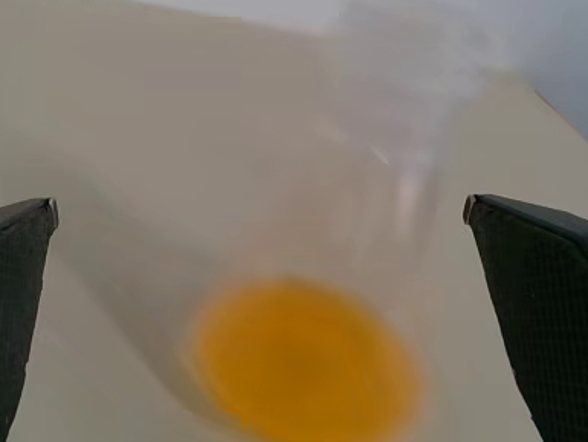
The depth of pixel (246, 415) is 0.249 meters.
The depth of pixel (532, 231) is 0.085 meters.
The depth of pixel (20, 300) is 0.083 meters.
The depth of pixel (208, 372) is 0.262 meters.
